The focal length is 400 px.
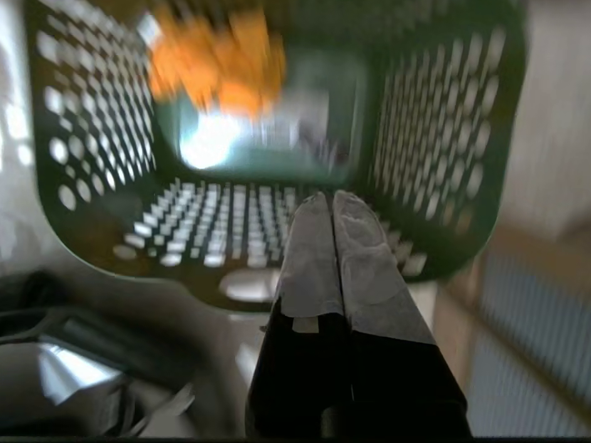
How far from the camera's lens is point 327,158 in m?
0.637

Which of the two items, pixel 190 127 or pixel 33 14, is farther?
pixel 190 127

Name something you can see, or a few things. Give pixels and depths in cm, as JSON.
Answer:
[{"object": "laundry basket", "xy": [101, 202], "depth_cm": 38.1}, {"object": "orange garment", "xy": [214, 64], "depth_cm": 50.3}]

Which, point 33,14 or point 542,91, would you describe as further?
point 542,91

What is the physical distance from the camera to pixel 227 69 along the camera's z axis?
1.685ft

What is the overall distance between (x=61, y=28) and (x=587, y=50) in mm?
746

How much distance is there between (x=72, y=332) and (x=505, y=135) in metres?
0.461

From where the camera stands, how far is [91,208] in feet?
1.200

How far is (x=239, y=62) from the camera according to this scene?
20.26 inches

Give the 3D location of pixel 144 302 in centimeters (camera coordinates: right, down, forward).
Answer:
(-24.3, 13.1, 66.3)

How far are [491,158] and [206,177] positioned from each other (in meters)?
0.386

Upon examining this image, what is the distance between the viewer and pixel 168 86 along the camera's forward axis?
1.728 ft

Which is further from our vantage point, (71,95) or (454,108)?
(454,108)

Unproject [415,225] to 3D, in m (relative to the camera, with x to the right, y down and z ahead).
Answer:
(0.139, 0.005, 0.475)

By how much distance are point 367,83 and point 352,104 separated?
3.7 centimetres

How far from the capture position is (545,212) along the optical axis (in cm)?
73.4

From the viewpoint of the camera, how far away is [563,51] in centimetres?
65.2

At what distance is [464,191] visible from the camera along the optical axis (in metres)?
0.421
